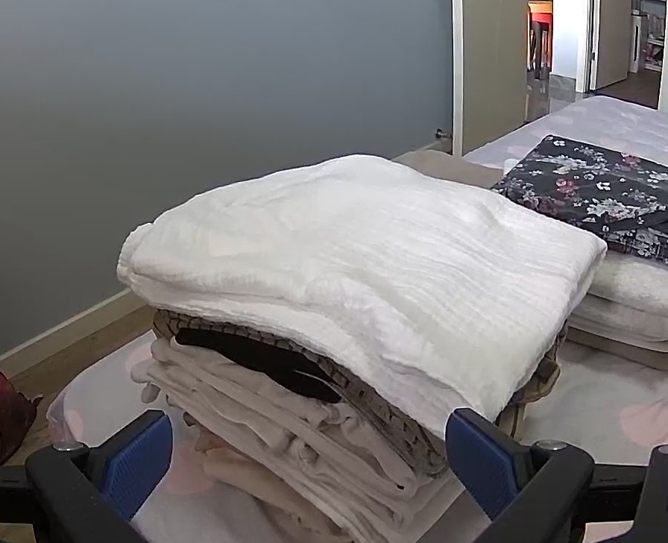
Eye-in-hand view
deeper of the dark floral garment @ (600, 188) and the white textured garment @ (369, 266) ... the dark floral garment
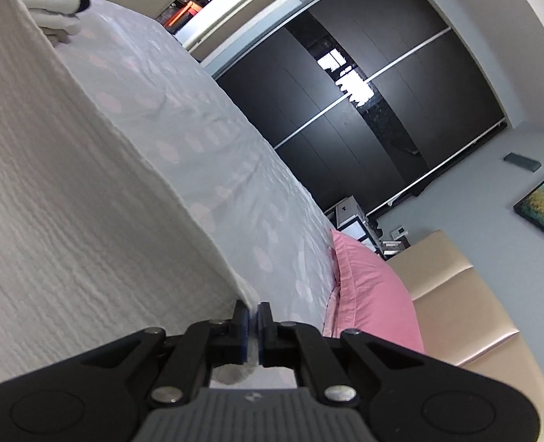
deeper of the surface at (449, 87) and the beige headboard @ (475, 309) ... the surface at (449, 87)
